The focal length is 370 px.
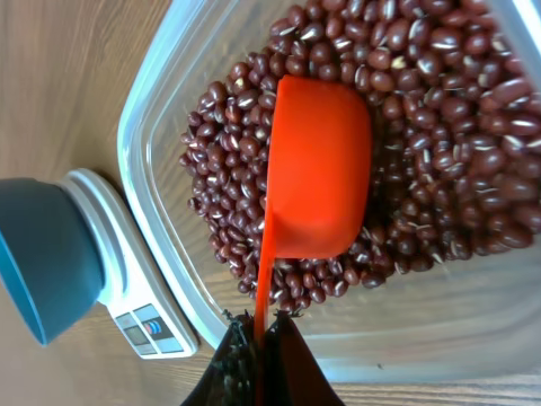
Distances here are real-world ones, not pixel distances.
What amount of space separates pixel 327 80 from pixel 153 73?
2.28 inches

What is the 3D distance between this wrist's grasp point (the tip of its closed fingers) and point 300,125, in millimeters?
57

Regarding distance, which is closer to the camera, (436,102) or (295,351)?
(295,351)

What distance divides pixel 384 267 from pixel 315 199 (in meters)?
0.042

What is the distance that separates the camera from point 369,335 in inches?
7.65

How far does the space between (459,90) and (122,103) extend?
10.67 inches

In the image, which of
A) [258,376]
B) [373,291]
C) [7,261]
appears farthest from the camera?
[7,261]

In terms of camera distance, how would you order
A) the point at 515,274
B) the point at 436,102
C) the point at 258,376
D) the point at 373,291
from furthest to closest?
the point at 373,291 > the point at 515,274 > the point at 436,102 > the point at 258,376

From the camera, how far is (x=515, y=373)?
0.478 feet

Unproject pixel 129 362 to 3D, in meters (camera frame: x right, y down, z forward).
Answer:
(-0.212, 0.239, 0.548)

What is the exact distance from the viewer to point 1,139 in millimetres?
653

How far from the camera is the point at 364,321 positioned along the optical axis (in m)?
0.193

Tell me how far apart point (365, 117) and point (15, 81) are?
538 millimetres

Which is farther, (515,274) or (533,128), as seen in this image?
(515,274)

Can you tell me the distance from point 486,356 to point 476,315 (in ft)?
0.065

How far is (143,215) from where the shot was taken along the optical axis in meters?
0.167

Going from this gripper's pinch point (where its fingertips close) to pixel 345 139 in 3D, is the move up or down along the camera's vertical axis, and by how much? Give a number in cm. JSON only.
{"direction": "up", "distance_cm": 5.2}

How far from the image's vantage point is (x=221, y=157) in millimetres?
148

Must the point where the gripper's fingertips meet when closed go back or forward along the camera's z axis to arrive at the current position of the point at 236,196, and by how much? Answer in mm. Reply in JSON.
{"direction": "forward", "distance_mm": 55}

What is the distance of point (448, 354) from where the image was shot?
16.5 centimetres

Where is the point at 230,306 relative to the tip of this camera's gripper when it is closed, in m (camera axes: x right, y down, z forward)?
(-0.032, 0.046, 0.191)

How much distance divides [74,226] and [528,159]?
13.09 inches

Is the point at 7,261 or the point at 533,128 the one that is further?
the point at 7,261

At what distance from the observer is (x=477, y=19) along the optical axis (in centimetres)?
8.5

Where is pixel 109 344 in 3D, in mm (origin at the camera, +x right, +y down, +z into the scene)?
(-261, 230, 593)

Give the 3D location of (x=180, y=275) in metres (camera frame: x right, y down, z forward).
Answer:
(-0.079, 0.064, 0.323)

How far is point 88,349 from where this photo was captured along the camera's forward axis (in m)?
0.727
